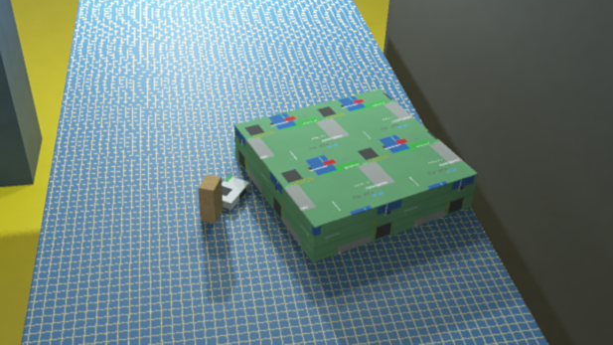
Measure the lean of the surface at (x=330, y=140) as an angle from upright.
90 degrees.
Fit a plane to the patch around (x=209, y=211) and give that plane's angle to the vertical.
0 degrees.
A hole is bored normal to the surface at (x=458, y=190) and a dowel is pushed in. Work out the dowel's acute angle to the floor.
0 degrees.
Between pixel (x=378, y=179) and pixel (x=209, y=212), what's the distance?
9 inches.
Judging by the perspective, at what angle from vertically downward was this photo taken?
53 degrees.
